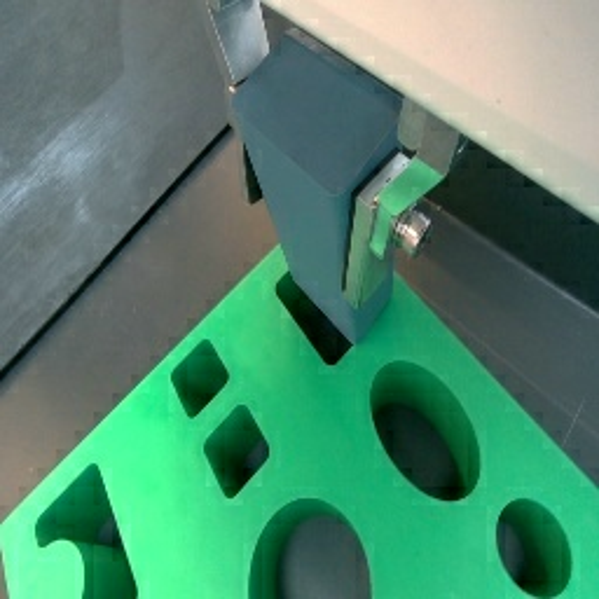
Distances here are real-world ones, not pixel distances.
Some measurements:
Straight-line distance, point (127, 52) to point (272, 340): 25.3 centimetres.
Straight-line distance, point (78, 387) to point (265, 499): 18.4 centimetres.
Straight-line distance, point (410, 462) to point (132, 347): 20.7 centimetres.
